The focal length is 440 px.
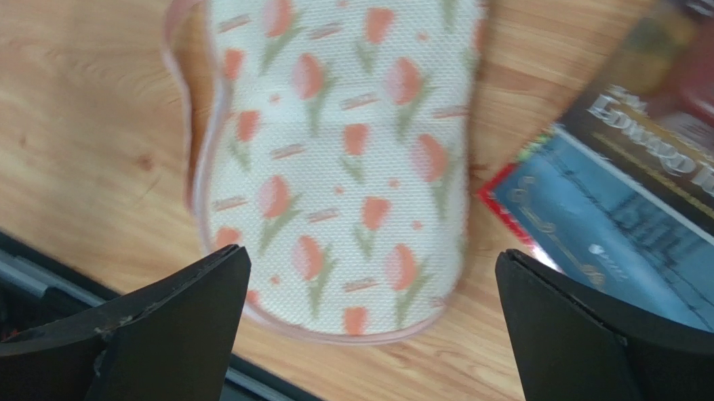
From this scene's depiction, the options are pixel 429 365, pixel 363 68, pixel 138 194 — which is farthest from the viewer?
pixel 138 194

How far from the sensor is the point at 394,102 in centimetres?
27.6

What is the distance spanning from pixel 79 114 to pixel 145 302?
1.173 ft

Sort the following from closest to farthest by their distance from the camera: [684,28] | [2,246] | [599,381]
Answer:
[599,381] < [684,28] < [2,246]

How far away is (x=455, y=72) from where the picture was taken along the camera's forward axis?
10.52 inches

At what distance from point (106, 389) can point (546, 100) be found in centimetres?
27.7

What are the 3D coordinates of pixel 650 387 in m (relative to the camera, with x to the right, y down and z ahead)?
(0.044, 0.028, 0.063)

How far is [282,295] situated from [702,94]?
0.820 ft

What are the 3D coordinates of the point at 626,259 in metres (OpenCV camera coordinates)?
(0.151, 0.033, 0.237)

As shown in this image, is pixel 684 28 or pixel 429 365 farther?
pixel 429 365

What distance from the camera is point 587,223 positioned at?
243mm

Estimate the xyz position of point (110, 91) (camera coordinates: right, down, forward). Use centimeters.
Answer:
(-20.5, -9.1, 37.0)

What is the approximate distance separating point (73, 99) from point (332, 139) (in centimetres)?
25.0

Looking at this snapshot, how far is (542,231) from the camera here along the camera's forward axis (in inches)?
9.83

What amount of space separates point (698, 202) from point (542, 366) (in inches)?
6.71

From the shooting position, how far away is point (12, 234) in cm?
41.2

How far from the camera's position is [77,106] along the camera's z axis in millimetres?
381

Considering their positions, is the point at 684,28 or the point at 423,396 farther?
the point at 423,396

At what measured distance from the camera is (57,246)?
0.398m

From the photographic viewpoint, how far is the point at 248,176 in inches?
11.80

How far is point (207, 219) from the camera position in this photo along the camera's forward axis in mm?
304

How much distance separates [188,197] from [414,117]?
0.197m
